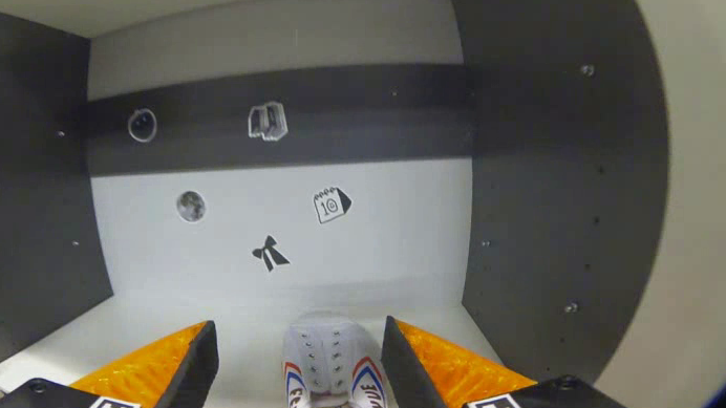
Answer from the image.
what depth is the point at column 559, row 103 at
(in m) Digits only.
0.177

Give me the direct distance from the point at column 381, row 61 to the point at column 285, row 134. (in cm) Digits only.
14.0

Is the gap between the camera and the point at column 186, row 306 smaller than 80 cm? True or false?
True

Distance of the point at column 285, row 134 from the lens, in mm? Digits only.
345

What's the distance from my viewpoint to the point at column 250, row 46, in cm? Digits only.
32.0

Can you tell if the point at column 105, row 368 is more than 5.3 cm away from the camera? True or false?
True

